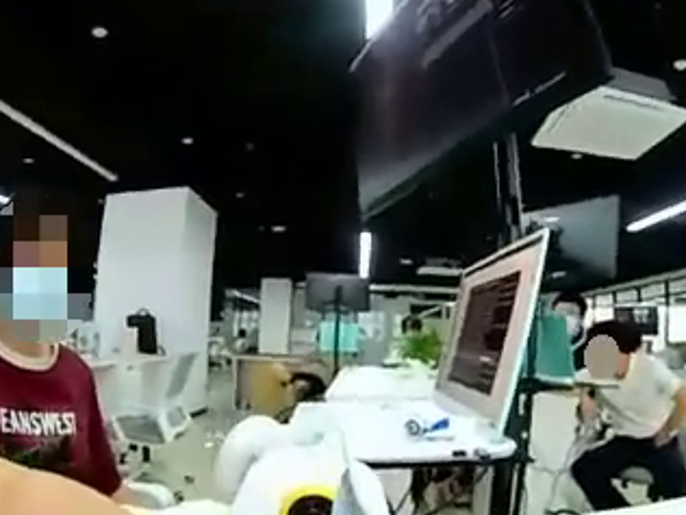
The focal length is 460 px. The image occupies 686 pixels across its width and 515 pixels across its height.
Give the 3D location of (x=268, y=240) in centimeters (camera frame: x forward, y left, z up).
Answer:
(570.8, 93.4, 22.9)

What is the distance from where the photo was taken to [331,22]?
2.488 m

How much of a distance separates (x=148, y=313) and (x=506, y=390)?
4.189 metres

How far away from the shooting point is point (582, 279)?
5.370 ft

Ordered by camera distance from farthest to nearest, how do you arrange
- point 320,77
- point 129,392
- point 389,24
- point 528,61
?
point 320,77 > point 129,392 > point 389,24 > point 528,61

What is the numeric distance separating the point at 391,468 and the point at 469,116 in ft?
1.483

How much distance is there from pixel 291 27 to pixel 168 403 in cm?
239.1

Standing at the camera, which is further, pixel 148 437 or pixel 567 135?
pixel 567 135

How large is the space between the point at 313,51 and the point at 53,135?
2.518 meters

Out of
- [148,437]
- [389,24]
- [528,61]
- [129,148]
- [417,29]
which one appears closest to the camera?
[528,61]

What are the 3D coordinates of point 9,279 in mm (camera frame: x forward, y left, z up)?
(499, 447, -8)

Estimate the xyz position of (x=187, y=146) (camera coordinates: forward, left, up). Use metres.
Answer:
(3.964, 1.404, 1.050)

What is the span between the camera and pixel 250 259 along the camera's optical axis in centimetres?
563.6

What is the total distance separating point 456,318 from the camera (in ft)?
2.526

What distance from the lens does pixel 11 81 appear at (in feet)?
8.621

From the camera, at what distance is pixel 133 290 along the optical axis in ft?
13.886

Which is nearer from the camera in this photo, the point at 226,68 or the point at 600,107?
the point at 600,107

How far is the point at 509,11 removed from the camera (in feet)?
1.614

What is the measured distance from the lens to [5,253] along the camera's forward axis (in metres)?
0.495

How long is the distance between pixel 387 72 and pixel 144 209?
430.2 centimetres

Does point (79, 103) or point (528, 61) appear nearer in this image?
point (528, 61)

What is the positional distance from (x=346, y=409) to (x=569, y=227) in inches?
56.15

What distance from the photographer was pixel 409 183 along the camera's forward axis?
2.455 feet
